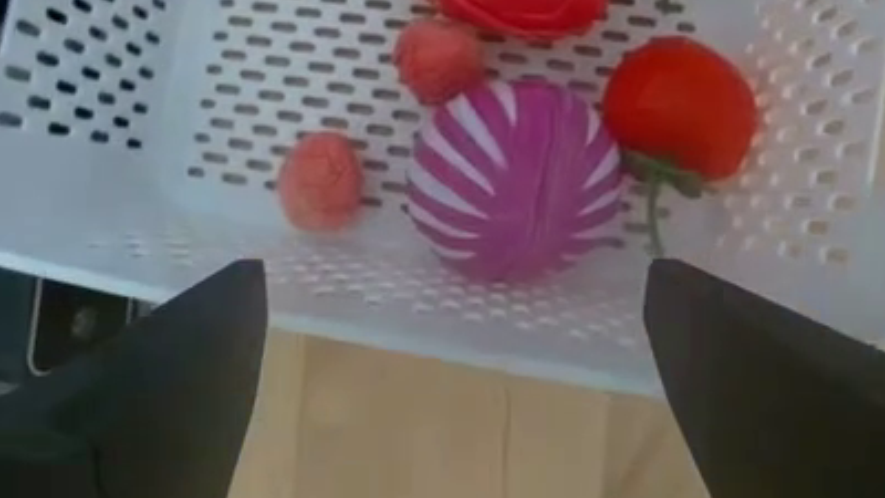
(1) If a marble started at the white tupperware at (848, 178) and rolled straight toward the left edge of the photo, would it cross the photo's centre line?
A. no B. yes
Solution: B
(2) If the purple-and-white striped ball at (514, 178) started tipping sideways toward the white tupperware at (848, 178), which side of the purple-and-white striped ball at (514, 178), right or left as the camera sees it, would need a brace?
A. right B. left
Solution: A
